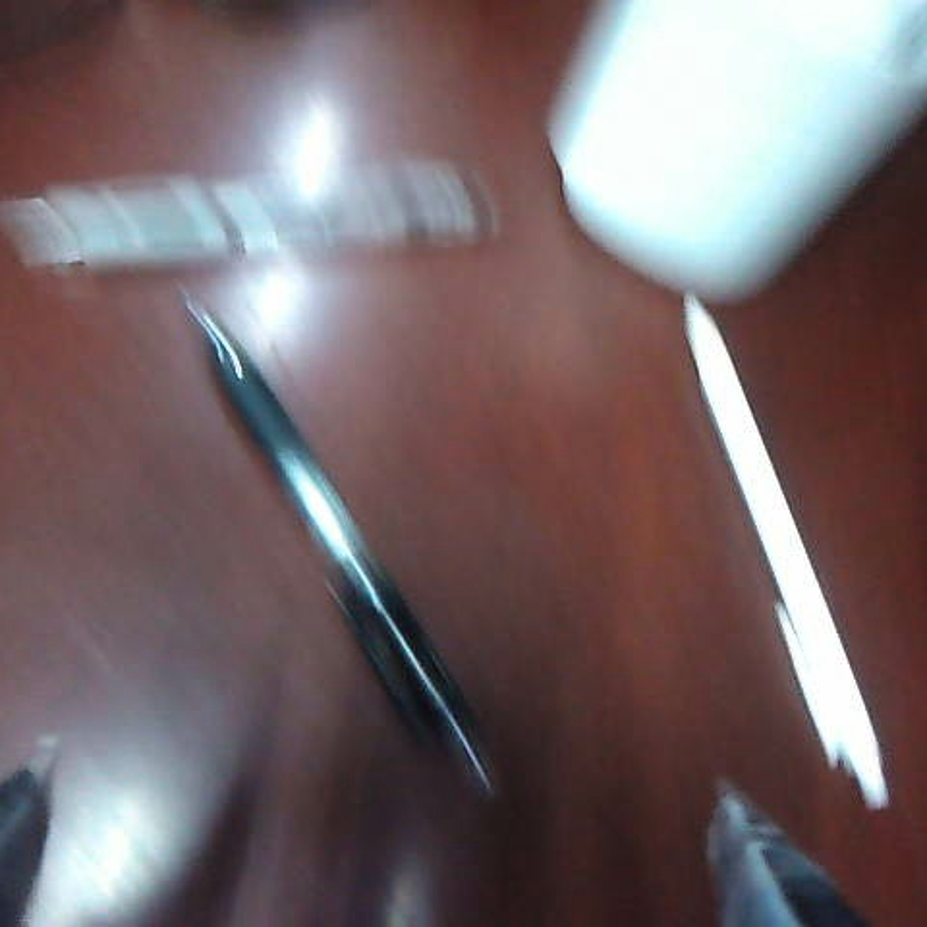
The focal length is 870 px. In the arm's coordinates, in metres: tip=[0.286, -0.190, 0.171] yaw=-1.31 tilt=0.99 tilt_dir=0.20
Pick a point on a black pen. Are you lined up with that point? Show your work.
Black pen: pixel (340, 551)
Where the gripper would land if lowered vertically: (366, 877)
Error right in the image ~ -0.013 m
Error up in the image ~ 0.077 m
Image right, in the arm's axes = (cos(yaw), sin(yaw)) = (cos(-1.31), sin(-1.31)) = (0.258, -0.966)
Image up, in the arm's axes = (-sin(yaw), cos(yaw)) = (0.966, 0.258)
Move = error right * image right + error up * image up = -0.013 * (0.258, -0.966) + 0.077 * (0.966, 0.258) = (0.071, 0.032) m
Target = tip + move = (0.286, -0.190) + (0.071, 0.032) = (0.357, -0.158) m
Distance to move = sqrt(0.071**2 + 0.032**2) = 0.078 m
Lined up (within 0.02 m)? 0.078 >= 0.02, so no
